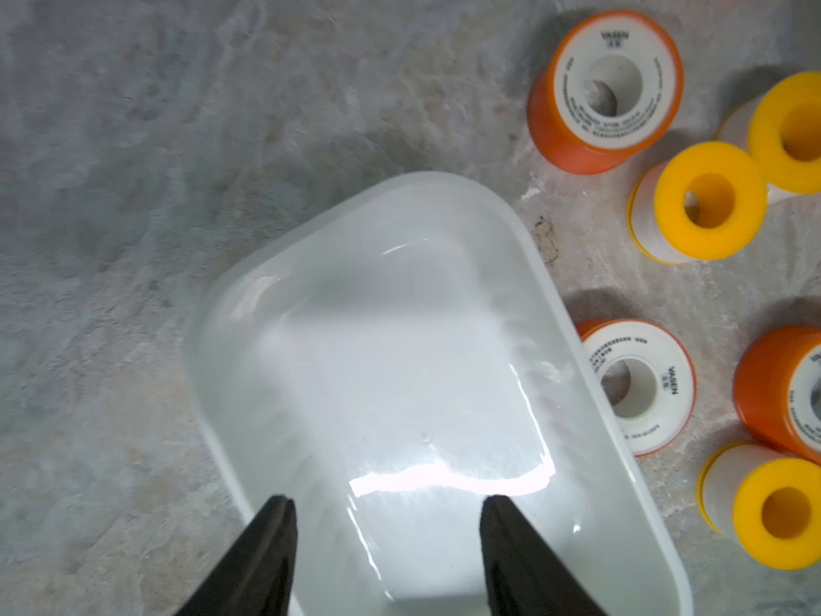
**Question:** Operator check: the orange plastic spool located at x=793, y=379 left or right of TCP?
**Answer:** right

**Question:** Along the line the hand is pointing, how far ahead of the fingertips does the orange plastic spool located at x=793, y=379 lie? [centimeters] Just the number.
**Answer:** 9

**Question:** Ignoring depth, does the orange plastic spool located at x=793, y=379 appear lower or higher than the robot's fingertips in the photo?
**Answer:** higher

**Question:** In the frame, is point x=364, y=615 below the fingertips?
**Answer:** yes

